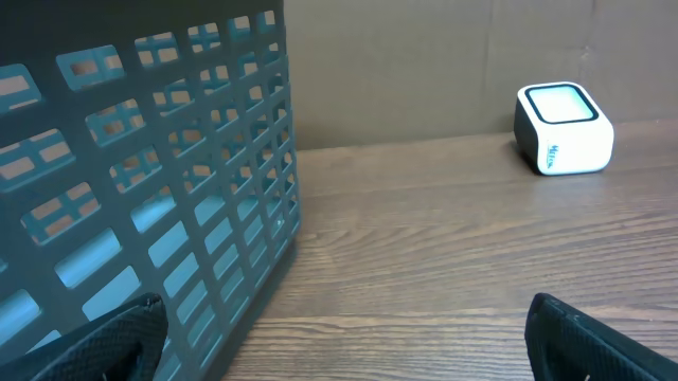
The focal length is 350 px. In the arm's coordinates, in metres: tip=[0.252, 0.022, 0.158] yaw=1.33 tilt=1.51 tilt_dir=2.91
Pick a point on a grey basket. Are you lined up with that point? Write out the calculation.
Grey basket: at (149, 188)
Spot straight below the gripper: below the image
Error right in the image ≈ -0.091 m
Error up in the image ≈ 0.077 m
Image right, in the arm's axes = (cos(yaw), sin(yaw)) = (cos(1.33), sin(1.33)) = (0.238, 0.971)
Image up, in the arm's axes = (-sin(yaw), cos(yaw)) = (-0.971, 0.238)
Move = error right * image right + error up * image up = -0.091 * (0.238, 0.971) + 0.077 * (-0.971, 0.238) = (-0.096, -0.070) m
New position = tip + move = (0.252, 0.022) + (-0.096, -0.070) = (0.156, -0.048) m
Length of the move = sqrt((-0.096)^2 + (-0.070)^2) = 0.119 m
Lined up (within 0.02 m)? 0.119 >= 0.02, so no
